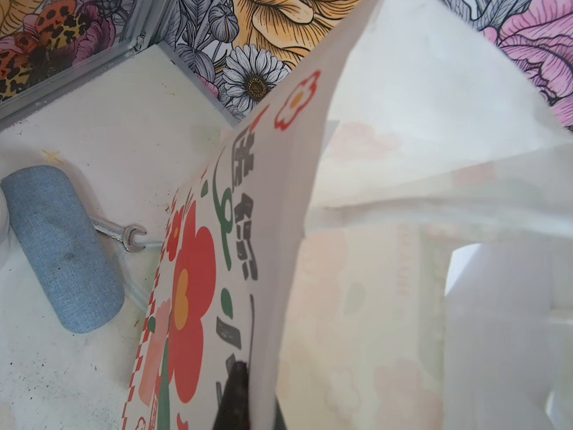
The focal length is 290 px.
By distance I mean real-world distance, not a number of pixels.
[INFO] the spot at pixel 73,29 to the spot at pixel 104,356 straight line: 14 inches
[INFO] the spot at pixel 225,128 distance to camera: 19 inches
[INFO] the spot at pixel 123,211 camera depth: 13 inches
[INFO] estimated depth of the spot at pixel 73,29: 13 inches
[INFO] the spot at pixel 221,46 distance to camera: 18 inches
